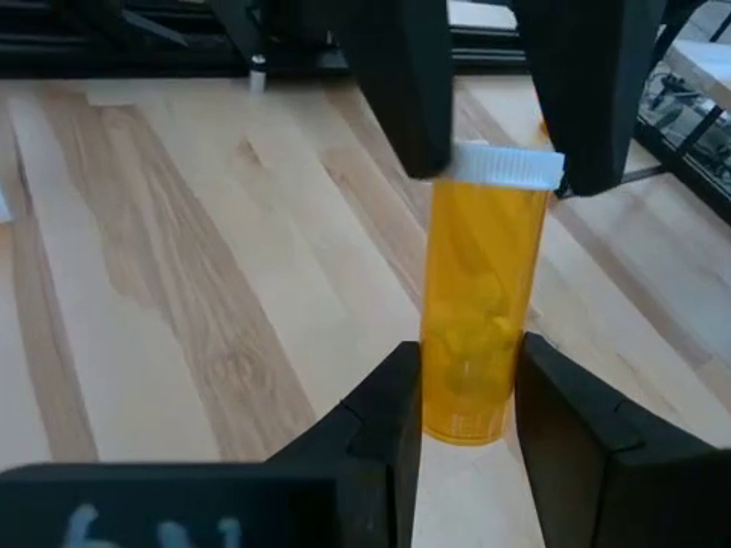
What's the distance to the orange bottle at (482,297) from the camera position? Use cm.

About 9.6 centimeters.

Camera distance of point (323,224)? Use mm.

About 338 millimeters.

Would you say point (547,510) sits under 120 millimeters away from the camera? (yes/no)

Yes.

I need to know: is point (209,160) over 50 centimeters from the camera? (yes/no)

No.

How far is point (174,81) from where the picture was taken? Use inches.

About 15.4 inches.

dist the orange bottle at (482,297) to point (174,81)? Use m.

About 0.373 meters.

